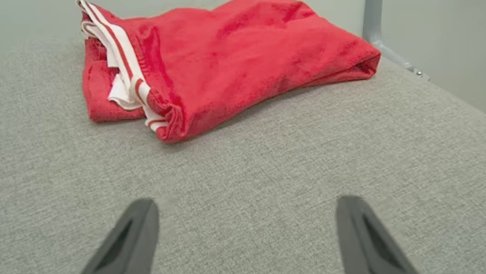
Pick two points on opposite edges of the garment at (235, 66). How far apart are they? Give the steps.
Physical size ≈ 23.2 cm
Edge pixels: (83, 72), (377, 61)
Size in pixels = √((377 − 83)² + (72 − 61)²) = 294 px
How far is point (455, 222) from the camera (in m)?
0.245
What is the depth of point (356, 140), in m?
0.292
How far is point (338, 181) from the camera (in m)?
0.264
